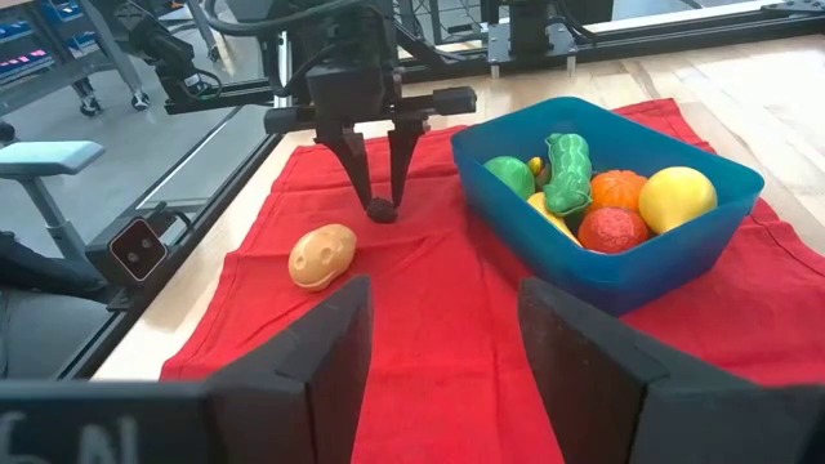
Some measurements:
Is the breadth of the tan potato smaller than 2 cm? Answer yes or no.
No
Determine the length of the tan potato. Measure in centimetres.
5.9 cm
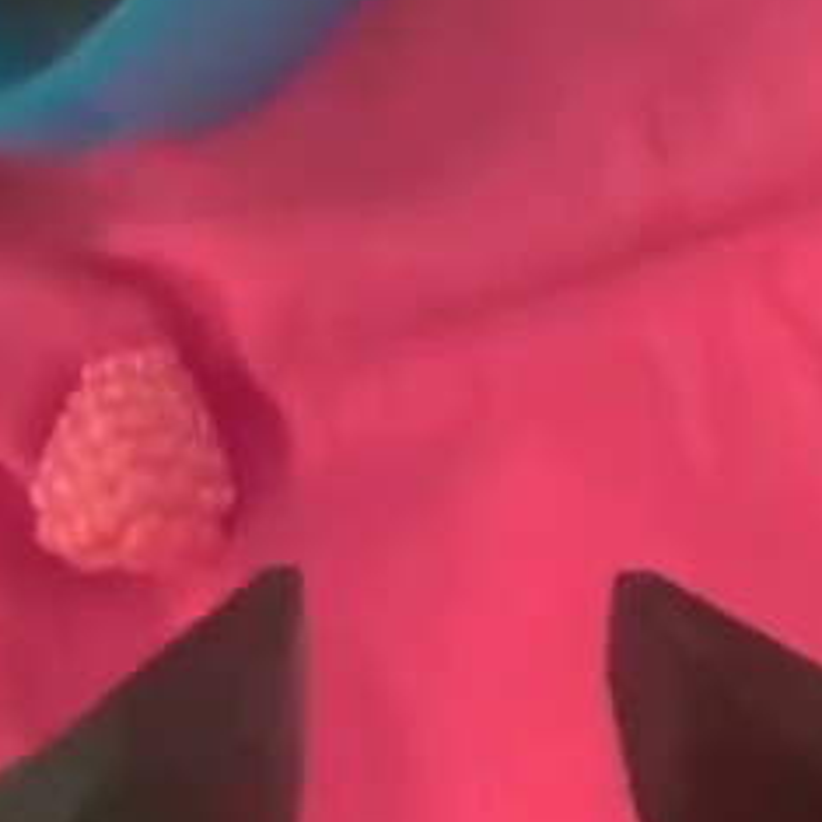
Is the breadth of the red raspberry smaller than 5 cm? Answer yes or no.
Yes
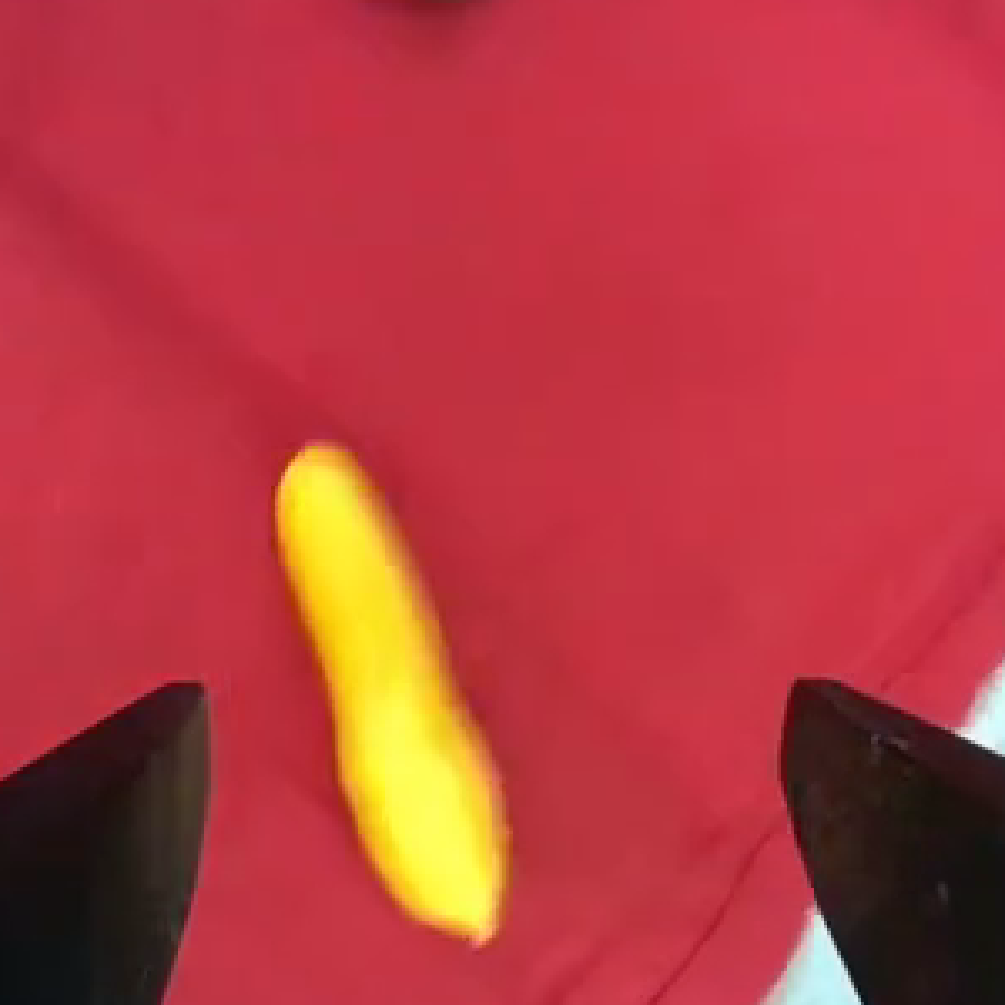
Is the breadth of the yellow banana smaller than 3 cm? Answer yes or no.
Yes
